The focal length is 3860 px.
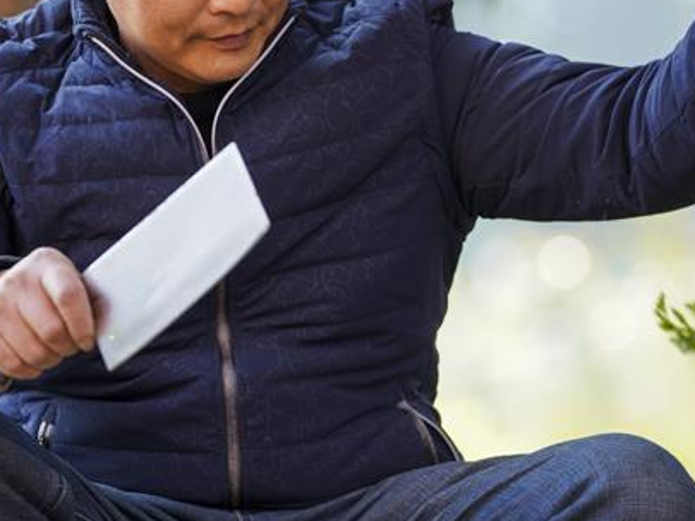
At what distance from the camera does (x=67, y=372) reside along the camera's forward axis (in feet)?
16.1

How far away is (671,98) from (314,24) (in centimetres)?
68

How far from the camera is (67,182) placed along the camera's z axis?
4.89m

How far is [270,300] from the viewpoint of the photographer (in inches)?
192

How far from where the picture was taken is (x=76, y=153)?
193 inches

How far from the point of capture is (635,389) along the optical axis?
18.5 meters

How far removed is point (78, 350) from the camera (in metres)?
4.06

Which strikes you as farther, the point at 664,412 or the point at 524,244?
the point at 524,244

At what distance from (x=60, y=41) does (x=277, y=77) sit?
0.32 meters

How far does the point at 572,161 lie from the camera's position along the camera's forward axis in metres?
4.95

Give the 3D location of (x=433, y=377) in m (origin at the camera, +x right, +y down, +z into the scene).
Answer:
(0.12, 0.16, 5.20)

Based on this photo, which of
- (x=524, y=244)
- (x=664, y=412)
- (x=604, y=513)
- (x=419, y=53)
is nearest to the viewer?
(x=604, y=513)

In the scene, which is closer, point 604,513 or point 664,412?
point 604,513

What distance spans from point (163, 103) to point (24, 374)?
38.0 inches

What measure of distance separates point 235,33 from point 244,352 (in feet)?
1.32

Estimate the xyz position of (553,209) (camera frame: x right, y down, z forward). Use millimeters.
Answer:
(271, -67, 5092)

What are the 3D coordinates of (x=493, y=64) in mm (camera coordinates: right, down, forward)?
(195, -263, 5170)

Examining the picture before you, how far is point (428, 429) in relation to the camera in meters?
4.95

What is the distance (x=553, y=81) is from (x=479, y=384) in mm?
15518

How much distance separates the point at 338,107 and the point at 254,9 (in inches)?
9.7

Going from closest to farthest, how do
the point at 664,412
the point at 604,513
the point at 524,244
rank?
the point at 604,513 → the point at 664,412 → the point at 524,244

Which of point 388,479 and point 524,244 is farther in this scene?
point 524,244

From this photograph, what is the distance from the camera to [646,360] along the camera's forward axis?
18746mm
